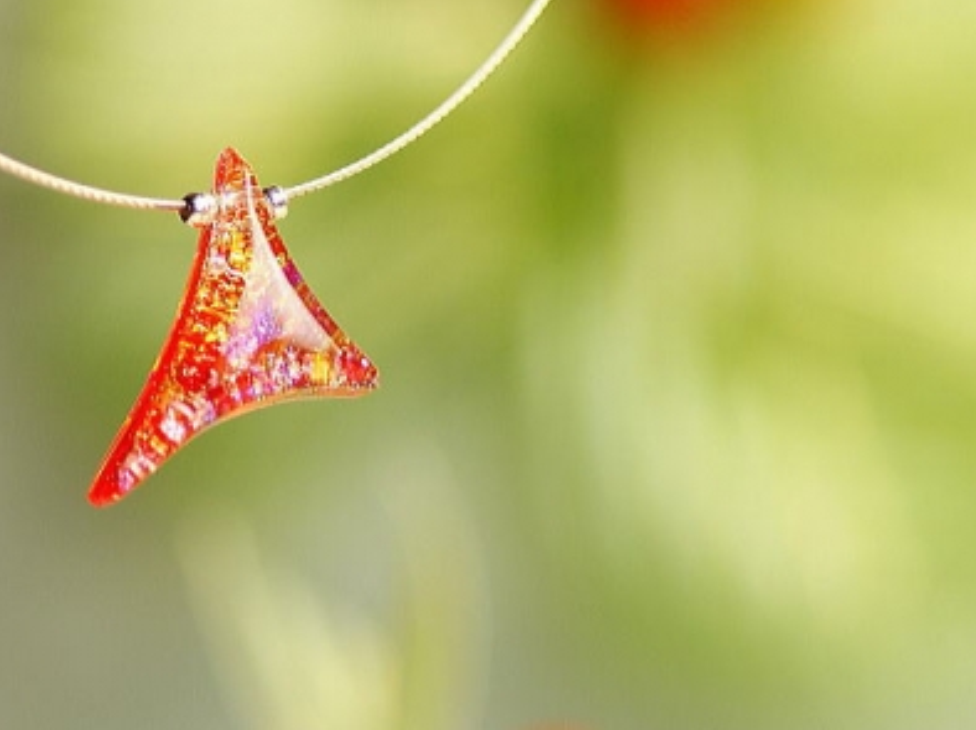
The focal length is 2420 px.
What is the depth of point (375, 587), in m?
0.300
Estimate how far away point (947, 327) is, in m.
0.301
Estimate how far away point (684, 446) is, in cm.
30.2
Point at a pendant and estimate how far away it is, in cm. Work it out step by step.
Pixel: (234, 337)
Edges: (105, 506), (271, 204)
Apparent size = √((271 − 105)² + (506 − 204)²) = 345 px
True size ≈ 3.6 cm
Distance from the camera = focal length × true size ÷ apparent size = 2420 × 3.6 ÷ 345 = 25.3 cm
